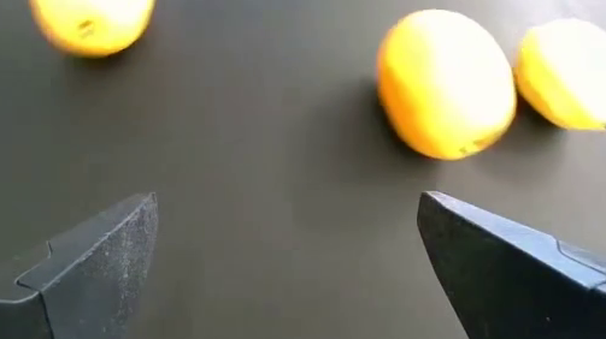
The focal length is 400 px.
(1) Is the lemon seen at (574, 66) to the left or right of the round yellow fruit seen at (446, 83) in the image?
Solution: right
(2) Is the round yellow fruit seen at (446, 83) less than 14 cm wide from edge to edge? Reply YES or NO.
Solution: YES
